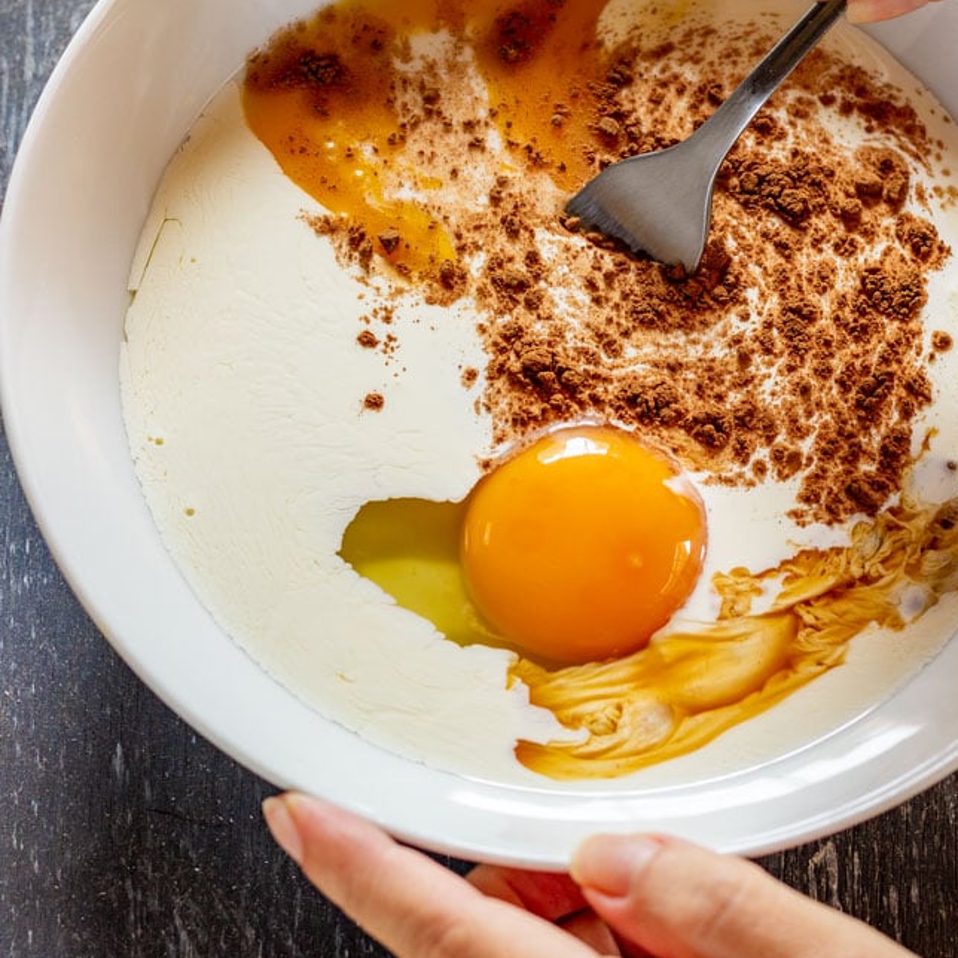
Planning a pinch grasp on the raw egg yolk: how wide is it in centimetres?
4.0cm
Kindly provide the distance between the silver fork @ (690, 167) and the raw egg yolk @ (583, 545). Report lengths in centimetres.
6.7cm
So how far away from us is the raw egg yolk in this picture in centimetres?
32.0cm
The silver fork @ (690, 167) is how far from the camera in centimetres?
32.8cm
